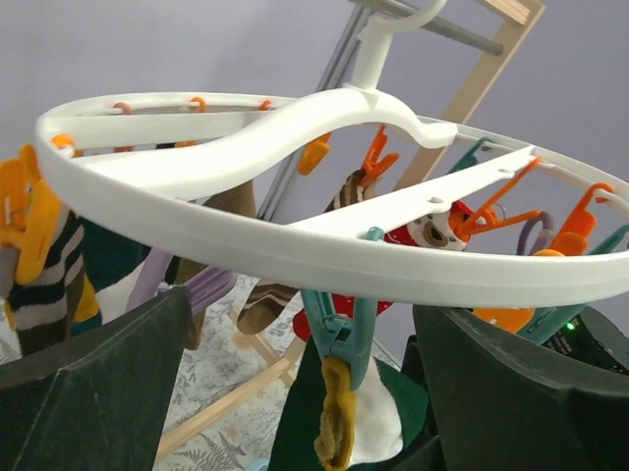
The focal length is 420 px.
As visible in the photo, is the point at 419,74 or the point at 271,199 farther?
the point at 271,199

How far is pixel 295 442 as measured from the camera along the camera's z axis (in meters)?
0.244

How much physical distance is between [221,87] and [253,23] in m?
0.107

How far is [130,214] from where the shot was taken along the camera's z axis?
0.111m

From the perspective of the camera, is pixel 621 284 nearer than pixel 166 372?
No

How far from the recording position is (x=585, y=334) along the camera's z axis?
0.284 meters

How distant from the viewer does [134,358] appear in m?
0.097

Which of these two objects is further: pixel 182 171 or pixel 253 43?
pixel 253 43

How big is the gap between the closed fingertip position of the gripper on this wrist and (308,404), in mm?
118

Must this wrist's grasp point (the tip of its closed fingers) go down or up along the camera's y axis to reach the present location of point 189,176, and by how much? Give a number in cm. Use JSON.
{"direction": "up", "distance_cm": 4.0}

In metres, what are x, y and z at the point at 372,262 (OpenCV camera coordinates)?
(0.015, 0.007, 0.107)

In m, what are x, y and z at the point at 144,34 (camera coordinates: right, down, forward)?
(-0.209, -0.248, 0.516)

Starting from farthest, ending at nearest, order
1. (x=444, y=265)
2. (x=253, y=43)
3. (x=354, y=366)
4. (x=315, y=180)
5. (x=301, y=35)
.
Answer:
(x=315, y=180) > (x=301, y=35) > (x=253, y=43) > (x=354, y=366) > (x=444, y=265)

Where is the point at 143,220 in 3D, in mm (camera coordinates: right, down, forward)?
(-45, -4, 110)

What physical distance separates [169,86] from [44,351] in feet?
1.896

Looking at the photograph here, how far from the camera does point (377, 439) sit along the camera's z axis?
0.651 ft

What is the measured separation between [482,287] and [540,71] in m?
0.666

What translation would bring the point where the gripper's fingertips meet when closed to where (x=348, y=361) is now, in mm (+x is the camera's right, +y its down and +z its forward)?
(18, 32, 24)

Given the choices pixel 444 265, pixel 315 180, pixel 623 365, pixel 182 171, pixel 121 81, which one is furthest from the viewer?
pixel 315 180

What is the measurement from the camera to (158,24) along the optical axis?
52.0 centimetres

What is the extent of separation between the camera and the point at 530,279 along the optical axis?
12.0 cm

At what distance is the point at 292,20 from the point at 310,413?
0.632m

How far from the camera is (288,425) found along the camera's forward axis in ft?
0.805

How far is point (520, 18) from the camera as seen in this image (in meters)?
0.373

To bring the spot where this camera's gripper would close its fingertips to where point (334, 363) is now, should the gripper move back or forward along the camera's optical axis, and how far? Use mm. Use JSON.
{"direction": "forward", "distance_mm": 26}

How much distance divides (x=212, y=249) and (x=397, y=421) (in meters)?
0.149

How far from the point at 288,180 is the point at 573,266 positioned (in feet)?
2.859
